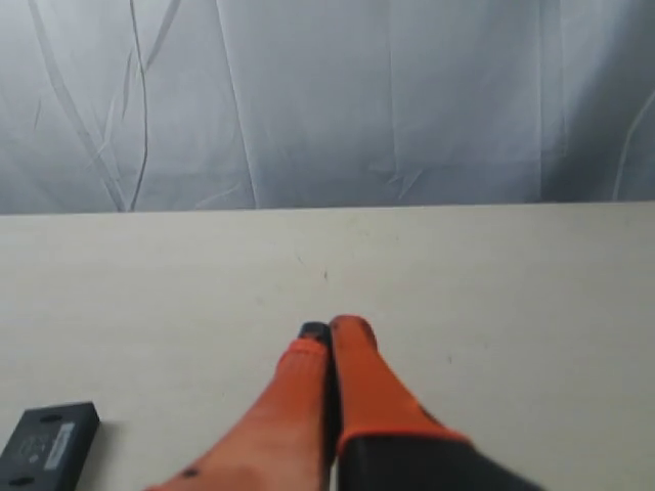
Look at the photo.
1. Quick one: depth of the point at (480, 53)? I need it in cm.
72.4 centimeters
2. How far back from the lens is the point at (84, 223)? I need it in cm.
70.7 centimeters
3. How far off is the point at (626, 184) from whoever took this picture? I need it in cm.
78.2 centimeters
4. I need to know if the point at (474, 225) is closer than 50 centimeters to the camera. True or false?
False
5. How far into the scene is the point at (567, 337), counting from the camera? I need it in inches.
18.7 inches
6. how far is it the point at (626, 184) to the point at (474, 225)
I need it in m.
0.296 meters
